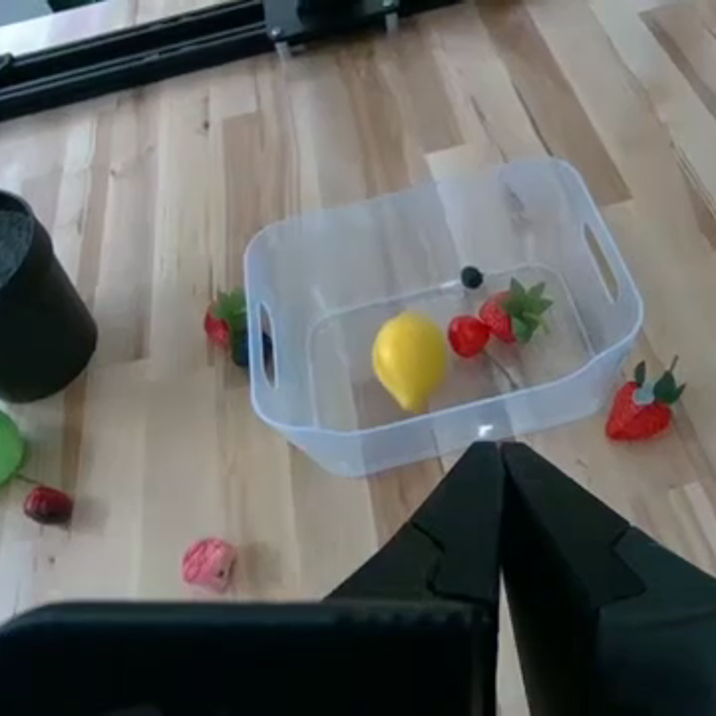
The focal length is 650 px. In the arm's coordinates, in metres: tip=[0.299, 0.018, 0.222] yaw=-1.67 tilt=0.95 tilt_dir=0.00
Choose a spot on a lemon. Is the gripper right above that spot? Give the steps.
Lemon: at (408, 351)
Where the gripper would land: (547, 680)
Gap right in the picture ~ -0.060 m
Gap up in the picture ~ 0.156 m
Picture right, in the arm's axes = (cos(yaw), sin(yaw)) = (cos(-1.67), sin(-1.67)) = (-0.099, -0.995)
Picture up, in the arm's axes = (-sin(yaw), cos(yaw)) = (0.995, -0.099)
Move = gap right * picture right + gap up * picture up = -0.060 * (-0.099, -0.995) + 0.156 * (0.995, -0.099) = (0.161, 0.044) m
Goal = tip + move = (0.299, 0.018) + (0.161, 0.044) = (0.460, 0.062) m
Distance to move = sqrt(0.161**2 + 0.044**2) = 0.167 m
Lined up (within 0.02 m)? 0.167 >= 0.02, so no
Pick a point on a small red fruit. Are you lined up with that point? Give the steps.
Small red fruit: at (470, 331)
Where the gripper would land: (547, 680)
Gap right in the picture ~ -0.030 m
Gap up in the picture ~ 0.187 m
Picture right, in the arm's axes = (cos(yaw), sin(yaw)) = (cos(-1.67), sin(-1.67)) = (-0.099, -0.995)
Picture up, in the arm's axes = (-sin(yaw), cos(yaw)) = (0.995, -0.099)
Move = gap right * picture right + gap up * picture up = -0.030 * (-0.099, -0.995) + 0.187 * (0.995, -0.099) = (0.189, 0.011) m
Goal = tip + move = (0.299, 0.018) + (0.189, 0.011) = (0.488, 0.029) m
Distance to move = sqrt(0.189**2 + 0.011**2) = 0.189 m
Lined up (within 0.02 m)? 0.189 >= 0.02, so no
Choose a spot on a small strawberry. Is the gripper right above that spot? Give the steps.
Small strawberry: at (227, 311)
Where the gripper would land: (547, 680)
Gap right in the picture ~ -0.182 m
Gap up in the picture ~ 0.211 m
Picture right, in the arm's axes = (cos(yaw), sin(yaw)) = (cos(-1.67), sin(-1.67)) = (-0.099, -0.995)
Picture up, in the arm's axes = (-sin(yaw), cos(yaw)) = (0.995, -0.099)
Move = gap right * picture right + gap up * picture up = -0.182 * (-0.099, -0.995) + 0.211 * (0.995, -0.099) = (0.228, 0.160) m
Goal = tip + move = (0.299, 0.018) + (0.228, 0.160) = (0.527, 0.178) m
Distance to move = sqrt(0.228**2 + 0.160**2) = 0.279 m
Lined up (within 0.02 m)? 0.279 >= 0.02, so no
